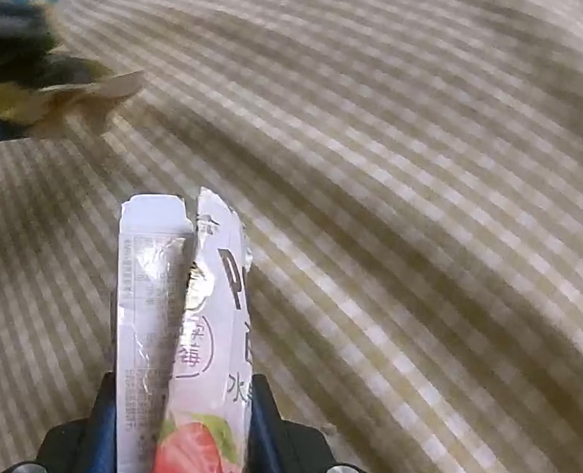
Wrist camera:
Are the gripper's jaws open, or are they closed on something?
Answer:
Closed on something
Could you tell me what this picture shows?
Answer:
A dark gripper holds a pale pink and white package with a red fruit picture above a brown and white checked cloth, with a blurry dark and yellowish object at the upper left.
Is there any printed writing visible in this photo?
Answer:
Yes, there is
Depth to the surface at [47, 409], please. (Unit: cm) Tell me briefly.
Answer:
The surface at [47, 409] appears at a camera distance of 16.4 centimetres.
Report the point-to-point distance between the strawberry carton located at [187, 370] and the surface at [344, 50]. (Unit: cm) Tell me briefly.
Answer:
From the strawberry carton located at [187, 370] to the surface at [344, 50] it is 17.4 centimetres.
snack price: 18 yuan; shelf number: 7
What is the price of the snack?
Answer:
18 yuan
